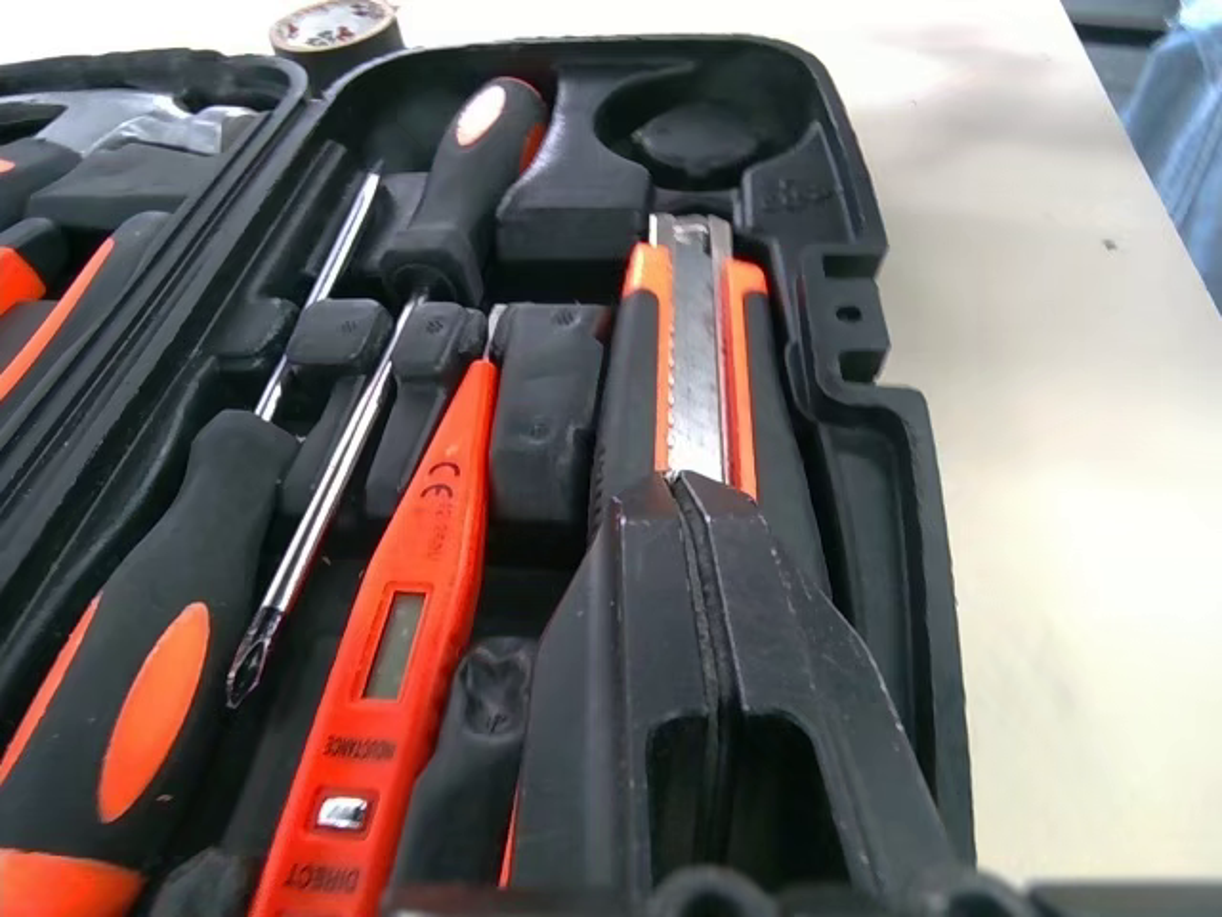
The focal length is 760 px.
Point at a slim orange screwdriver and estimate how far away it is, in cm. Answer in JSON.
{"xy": [392, 650], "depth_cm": 10.9}
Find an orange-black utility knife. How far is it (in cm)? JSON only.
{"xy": [692, 344], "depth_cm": 13.9}
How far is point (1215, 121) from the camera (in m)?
0.675
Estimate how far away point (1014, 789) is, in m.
0.111
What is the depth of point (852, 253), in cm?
14.8
